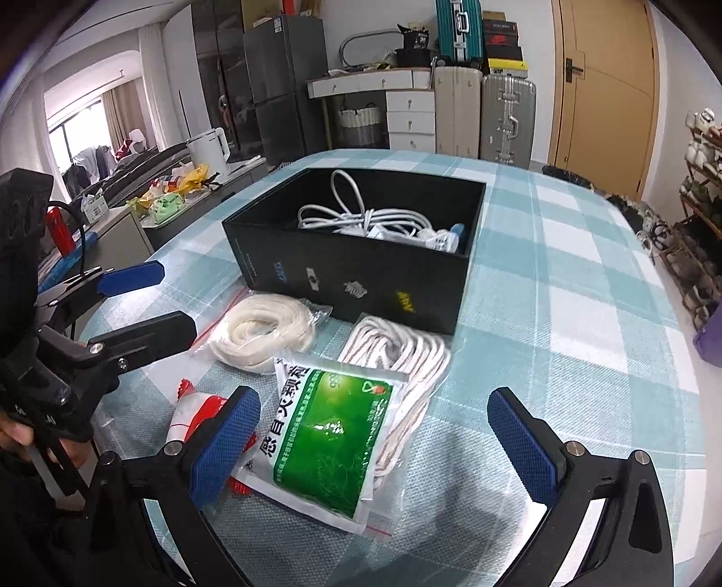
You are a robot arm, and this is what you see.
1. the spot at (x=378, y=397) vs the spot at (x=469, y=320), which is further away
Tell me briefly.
The spot at (x=469, y=320), it's more distant.
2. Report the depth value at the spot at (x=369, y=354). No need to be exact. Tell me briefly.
The camera is 6 inches from the spot at (x=369, y=354).
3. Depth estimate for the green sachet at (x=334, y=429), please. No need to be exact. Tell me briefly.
The camera is 4 inches from the green sachet at (x=334, y=429).
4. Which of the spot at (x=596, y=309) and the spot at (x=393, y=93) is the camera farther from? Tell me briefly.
The farther one is the spot at (x=393, y=93).
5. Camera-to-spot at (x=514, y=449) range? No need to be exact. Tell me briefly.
I'd say 3 inches.
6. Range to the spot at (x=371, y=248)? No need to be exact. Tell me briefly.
I'd say 6 inches.
